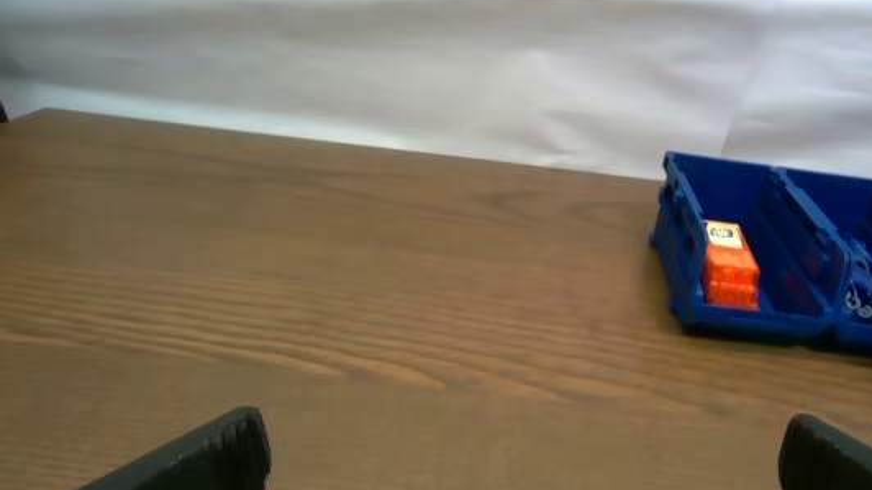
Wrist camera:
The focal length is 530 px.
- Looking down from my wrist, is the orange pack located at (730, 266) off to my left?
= No
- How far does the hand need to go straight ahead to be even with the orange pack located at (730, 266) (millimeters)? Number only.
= 286
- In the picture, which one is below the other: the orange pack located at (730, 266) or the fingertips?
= The fingertips
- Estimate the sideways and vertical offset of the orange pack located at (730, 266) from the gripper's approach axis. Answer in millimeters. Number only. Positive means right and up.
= 143, -113
